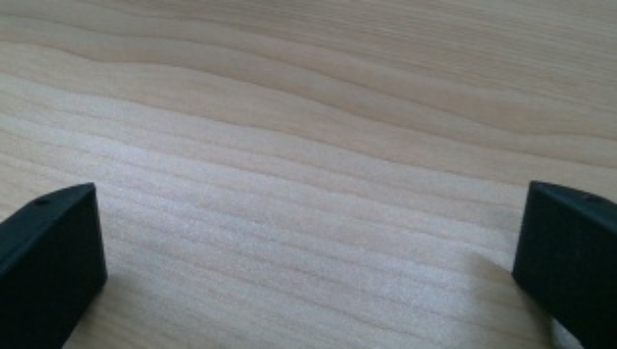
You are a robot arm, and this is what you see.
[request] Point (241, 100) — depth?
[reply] The camera is 5.6 inches from point (241, 100).
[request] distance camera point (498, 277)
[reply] Approximately 4.5 inches.
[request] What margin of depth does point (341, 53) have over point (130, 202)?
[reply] by 1.8 inches
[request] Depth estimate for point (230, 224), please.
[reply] Looks like 4.5 inches.
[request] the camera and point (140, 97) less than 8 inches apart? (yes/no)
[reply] Yes
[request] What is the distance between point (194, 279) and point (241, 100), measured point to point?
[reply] Best guess: 2.5 inches.
